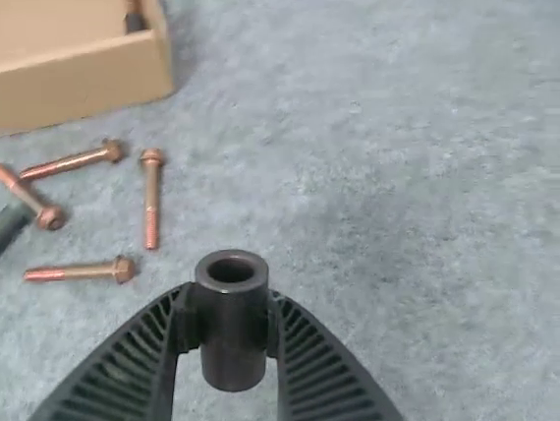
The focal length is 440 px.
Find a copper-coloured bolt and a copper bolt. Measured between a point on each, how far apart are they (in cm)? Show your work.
Copper-coloured bolt: pixel (111, 151), depth ≈ 32.6 cm
Copper bolt: pixel (50, 215), depth ≈ 30.9 cm
Gap across the image ≈ 6.0 cm
Depth gap = 32.6 - 30.9 = 1.7 cm
Straight-line distance = √(gap across the image² + depth gap²) = √(6.0² + 1.7²) = 6.2 cm
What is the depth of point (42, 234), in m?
0.320
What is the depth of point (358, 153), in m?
0.341
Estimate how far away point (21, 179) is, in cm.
33.0
